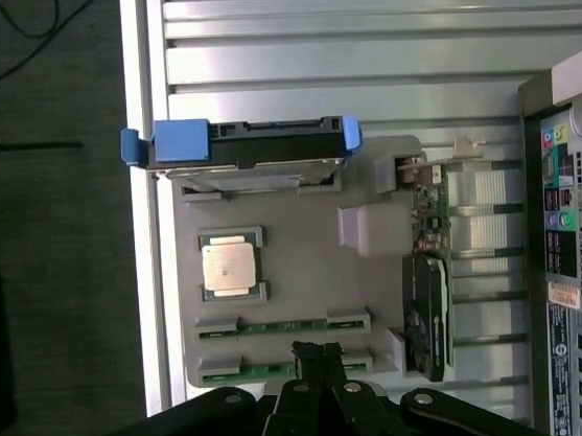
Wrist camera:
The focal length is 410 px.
Estimate how far from the lens the matt grey plastic tray @ (x=302, y=261) is. I need it in m.
Answer: 0.357m.
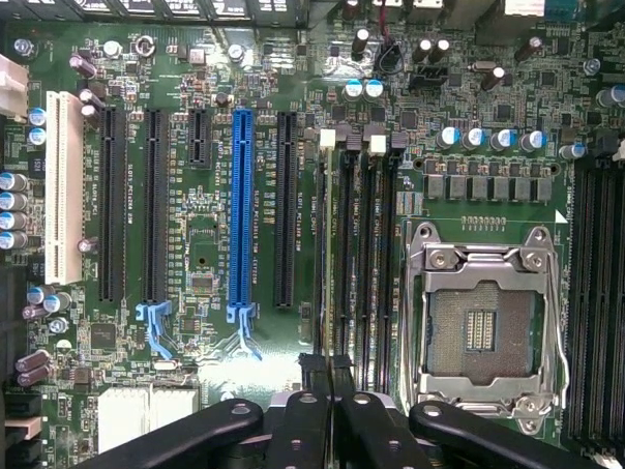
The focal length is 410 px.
Estimate how far from the lens the spot at pixel (x=1, y=89) is. I need it in m.
Answer: 0.174m.
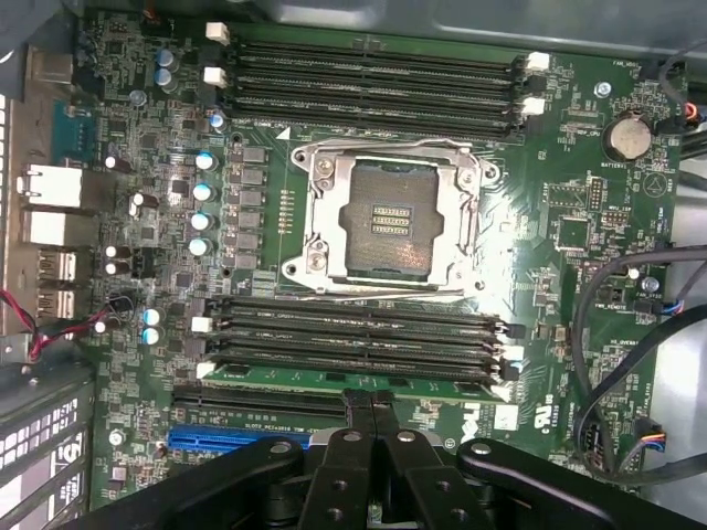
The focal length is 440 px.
Estimate how far from the lens the spot at pixel (x=525, y=152) is. I need it in m.
Answer: 0.216m.
